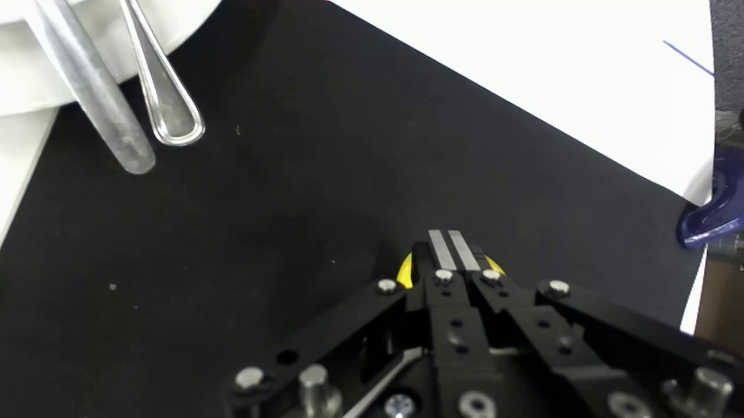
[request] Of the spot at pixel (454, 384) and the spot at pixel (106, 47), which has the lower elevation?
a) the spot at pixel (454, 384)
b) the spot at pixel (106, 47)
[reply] b)
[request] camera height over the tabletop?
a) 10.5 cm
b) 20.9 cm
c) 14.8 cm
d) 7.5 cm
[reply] b)
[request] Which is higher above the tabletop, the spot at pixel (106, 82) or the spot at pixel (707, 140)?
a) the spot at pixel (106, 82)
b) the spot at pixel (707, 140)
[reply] a)
